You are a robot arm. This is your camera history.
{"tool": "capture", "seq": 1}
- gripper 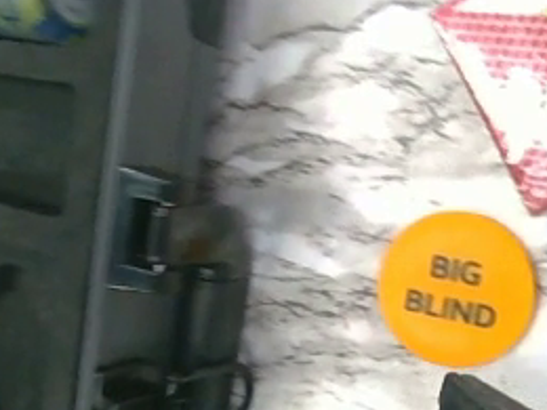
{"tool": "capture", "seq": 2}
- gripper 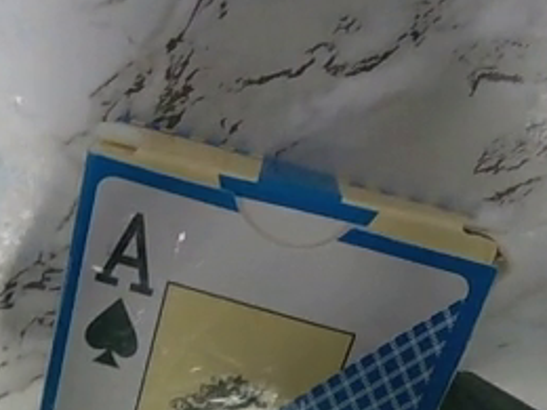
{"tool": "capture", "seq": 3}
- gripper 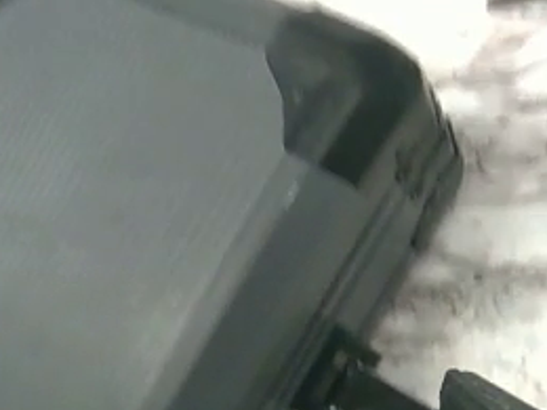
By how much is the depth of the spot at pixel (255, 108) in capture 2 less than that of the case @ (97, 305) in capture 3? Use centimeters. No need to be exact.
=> 14cm
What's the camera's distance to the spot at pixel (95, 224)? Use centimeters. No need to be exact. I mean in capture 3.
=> around 29cm
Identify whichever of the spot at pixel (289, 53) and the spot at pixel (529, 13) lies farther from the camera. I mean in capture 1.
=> the spot at pixel (289, 53)
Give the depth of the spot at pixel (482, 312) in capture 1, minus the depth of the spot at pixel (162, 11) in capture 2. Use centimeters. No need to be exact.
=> 12cm
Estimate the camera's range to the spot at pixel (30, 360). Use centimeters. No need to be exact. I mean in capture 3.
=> around 29cm
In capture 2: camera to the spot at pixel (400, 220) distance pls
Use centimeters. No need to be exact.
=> around 13cm
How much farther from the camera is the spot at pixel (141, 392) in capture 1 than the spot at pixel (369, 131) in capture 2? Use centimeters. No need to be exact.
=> 11cm
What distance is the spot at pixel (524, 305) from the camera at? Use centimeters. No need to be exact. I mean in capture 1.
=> around 25cm
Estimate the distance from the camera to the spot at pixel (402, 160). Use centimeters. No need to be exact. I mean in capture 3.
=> around 28cm
